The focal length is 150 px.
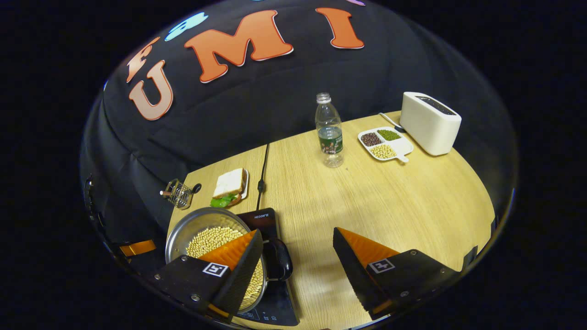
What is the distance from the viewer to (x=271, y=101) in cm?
50.9

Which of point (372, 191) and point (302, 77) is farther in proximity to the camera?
point (302, 77)

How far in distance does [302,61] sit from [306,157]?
15.89 inches

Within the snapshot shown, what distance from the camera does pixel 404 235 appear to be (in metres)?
0.214

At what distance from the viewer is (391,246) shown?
8.22 inches

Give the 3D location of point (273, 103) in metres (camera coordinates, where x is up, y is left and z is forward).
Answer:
(0.286, 0.083, 0.515)

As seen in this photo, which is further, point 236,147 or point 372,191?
point 236,147

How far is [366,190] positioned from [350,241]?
25.2 centimetres

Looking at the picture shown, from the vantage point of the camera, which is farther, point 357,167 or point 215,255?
point 357,167

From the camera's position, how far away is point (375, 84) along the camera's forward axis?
48.1 cm

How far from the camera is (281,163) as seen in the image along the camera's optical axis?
49.6 centimetres

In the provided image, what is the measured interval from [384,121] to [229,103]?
0.637 m

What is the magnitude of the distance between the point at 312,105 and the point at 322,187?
384 millimetres

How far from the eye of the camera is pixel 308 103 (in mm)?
535

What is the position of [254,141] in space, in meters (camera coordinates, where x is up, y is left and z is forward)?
(0.139, 0.182, 0.638)

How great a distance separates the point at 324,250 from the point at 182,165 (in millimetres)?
892

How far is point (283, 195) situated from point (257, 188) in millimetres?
95

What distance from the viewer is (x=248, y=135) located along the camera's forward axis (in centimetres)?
61.0

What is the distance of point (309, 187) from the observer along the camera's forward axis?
39.1cm

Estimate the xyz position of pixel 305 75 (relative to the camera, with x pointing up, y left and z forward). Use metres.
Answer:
(0.387, -0.039, 0.441)

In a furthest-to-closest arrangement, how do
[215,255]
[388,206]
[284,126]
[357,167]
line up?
[284,126] → [357,167] → [388,206] → [215,255]

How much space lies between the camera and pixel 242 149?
2.183 feet

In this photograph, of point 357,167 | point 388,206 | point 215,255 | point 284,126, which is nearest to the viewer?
point 215,255
